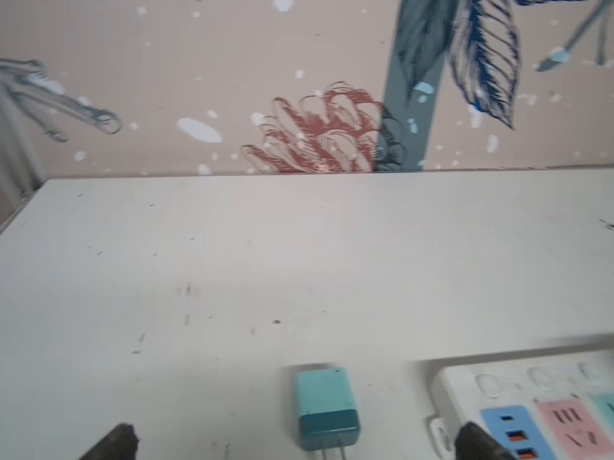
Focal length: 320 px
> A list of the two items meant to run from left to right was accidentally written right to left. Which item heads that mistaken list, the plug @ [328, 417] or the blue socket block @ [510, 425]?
the blue socket block
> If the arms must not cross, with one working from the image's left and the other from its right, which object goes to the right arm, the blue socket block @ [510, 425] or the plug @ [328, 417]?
the blue socket block
